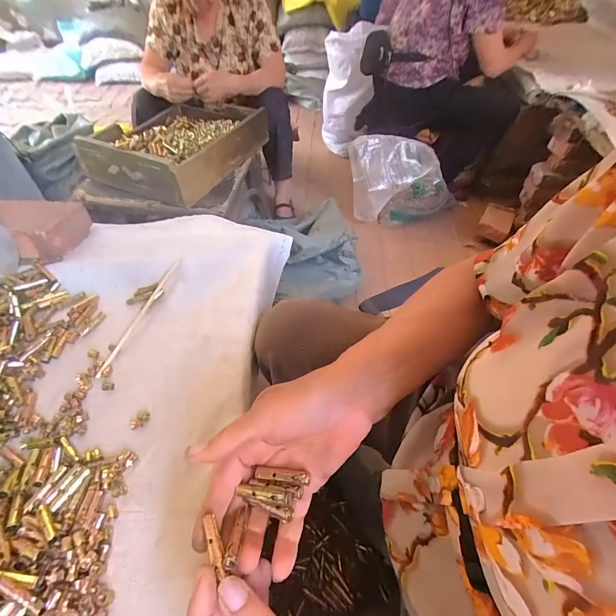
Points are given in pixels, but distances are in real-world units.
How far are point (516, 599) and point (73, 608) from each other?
306mm

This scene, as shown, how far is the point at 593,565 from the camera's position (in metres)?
0.139

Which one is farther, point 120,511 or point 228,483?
point 120,511

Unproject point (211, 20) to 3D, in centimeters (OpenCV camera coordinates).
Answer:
(-31.0, -92.6, 104.1)

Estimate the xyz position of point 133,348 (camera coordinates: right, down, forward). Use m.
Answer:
(-0.222, 0.052, 0.412)

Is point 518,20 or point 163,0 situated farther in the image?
point 518,20

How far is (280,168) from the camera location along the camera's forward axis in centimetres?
129.8

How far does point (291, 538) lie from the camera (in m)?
0.226

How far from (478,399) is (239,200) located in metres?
1.234

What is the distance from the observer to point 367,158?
4.127 ft

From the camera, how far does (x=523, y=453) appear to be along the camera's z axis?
17.6cm

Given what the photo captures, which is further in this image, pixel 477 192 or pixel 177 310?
pixel 477 192

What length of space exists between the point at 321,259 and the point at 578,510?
1061 millimetres

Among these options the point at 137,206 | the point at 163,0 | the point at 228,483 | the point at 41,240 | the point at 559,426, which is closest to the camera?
the point at 559,426

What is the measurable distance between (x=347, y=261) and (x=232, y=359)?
816 mm

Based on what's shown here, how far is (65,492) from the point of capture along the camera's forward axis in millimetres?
298

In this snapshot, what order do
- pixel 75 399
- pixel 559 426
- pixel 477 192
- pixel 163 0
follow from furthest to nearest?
pixel 477 192
pixel 163 0
pixel 75 399
pixel 559 426

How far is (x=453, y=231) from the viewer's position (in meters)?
1.432

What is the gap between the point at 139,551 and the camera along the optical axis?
279mm

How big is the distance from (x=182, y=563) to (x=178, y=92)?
119.3 cm

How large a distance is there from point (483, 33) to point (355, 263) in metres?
1.008

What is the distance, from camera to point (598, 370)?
0.532 ft

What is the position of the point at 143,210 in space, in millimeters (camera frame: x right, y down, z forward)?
(-447, -264, 876)
